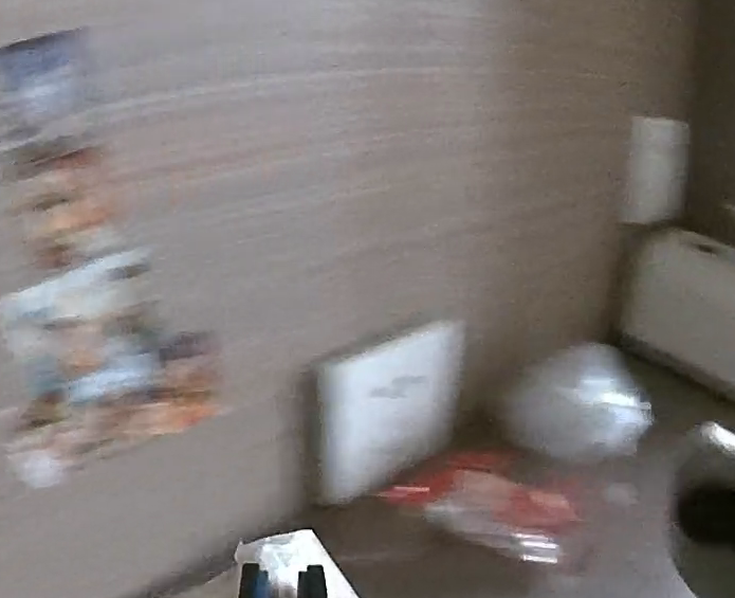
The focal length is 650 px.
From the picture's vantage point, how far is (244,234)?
0.251m

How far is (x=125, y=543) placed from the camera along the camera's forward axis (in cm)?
25.3

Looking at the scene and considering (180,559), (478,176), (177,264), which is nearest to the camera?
(177,264)

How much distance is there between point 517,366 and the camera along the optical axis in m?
0.429

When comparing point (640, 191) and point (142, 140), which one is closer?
point (142, 140)

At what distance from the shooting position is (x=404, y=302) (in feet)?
1.075

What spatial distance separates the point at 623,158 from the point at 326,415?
29.6cm

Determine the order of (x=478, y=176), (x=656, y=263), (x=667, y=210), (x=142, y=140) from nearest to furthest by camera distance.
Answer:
(x=142, y=140) → (x=478, y=176) → (x=656, y=263) → (x=667, y=210)

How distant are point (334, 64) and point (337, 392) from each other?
0.482 feet

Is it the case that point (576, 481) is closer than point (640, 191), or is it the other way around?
point (576, 481)

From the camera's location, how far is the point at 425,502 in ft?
1.000

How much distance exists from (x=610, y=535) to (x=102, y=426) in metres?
0.261

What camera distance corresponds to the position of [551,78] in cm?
35.8

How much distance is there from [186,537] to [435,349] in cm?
16.0

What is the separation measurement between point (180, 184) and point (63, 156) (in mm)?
45

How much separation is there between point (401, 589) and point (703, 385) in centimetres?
31.2

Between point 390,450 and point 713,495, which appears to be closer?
point 713,495

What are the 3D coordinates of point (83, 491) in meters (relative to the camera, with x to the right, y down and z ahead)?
(-0.112, 0.074, 0.232)

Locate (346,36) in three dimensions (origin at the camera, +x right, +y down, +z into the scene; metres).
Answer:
(-0.006, -0.108, 0.254)

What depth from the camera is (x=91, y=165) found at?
20.0 cm

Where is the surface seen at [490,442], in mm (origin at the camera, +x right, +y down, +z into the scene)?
(76, 85, 388)

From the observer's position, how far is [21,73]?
0.174m

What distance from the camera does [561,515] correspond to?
0.967 feet
